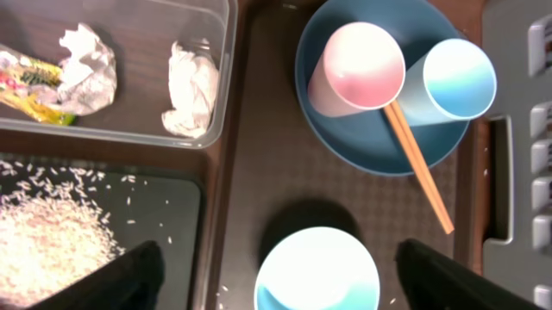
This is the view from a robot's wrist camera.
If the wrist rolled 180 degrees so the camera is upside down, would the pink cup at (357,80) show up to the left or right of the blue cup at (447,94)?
Right
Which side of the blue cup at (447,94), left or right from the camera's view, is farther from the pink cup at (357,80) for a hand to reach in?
Right
